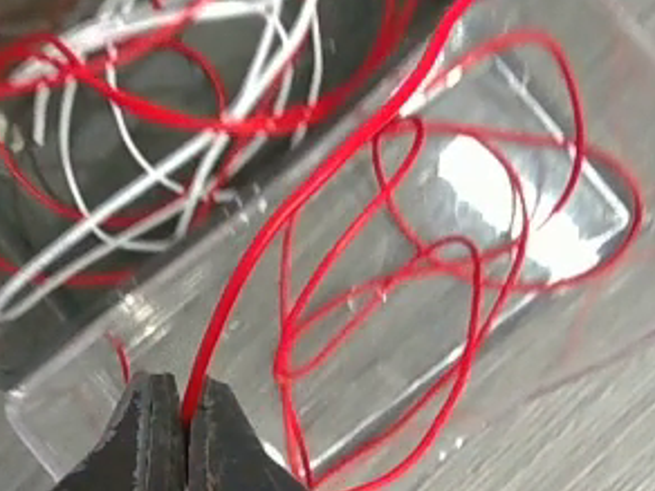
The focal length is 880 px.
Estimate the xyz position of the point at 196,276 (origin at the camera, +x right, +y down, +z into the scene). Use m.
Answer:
(-0.038, 0.009, 0.249)

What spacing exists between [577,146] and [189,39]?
114mm

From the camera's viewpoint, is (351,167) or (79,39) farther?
(351,167)

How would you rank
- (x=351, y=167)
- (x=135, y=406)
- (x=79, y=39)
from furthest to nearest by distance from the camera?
(x=351, y=167) > (x=79, y=39) > (x=135, y=406)

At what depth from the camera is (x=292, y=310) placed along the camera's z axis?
0.257m

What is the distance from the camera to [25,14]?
22.2cm

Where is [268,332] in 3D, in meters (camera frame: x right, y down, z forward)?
(-0.018, 0.026, 0.257)

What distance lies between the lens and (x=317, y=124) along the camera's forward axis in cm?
21.3

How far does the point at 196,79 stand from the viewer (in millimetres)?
259

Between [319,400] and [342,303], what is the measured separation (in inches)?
1.15

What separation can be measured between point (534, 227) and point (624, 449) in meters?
0.068

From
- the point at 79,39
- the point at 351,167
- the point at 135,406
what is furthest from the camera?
the point at 351,167

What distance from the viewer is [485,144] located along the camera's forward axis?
25.7 centimetres

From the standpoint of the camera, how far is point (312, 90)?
25.4 centimetres

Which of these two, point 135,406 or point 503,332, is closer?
point 135,406

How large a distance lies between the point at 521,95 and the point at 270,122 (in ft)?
0.274

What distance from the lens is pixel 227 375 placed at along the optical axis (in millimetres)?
258

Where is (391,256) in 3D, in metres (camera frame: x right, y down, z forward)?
(0.018, 0.003, 0.258)

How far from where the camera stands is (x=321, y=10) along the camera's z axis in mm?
257

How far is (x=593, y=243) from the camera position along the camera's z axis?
0.259 meters

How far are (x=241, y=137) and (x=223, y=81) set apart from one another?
0.053 m

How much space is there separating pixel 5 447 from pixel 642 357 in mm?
191

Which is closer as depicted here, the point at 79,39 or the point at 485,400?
the point at 79,39
